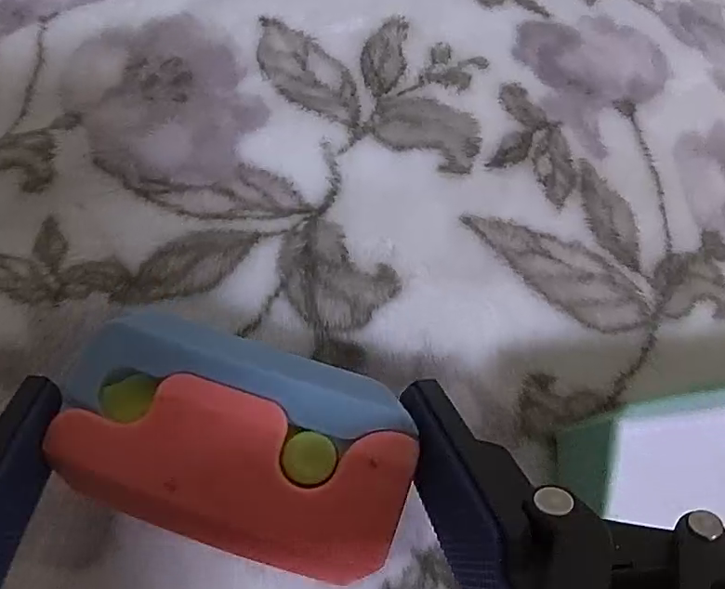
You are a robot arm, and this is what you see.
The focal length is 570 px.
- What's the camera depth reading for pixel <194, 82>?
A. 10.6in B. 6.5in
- B. 6.5in
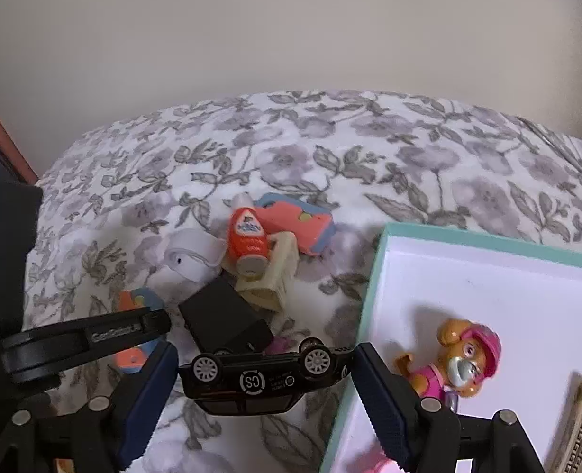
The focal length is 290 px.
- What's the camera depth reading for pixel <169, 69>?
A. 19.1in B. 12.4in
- A. 19.1in
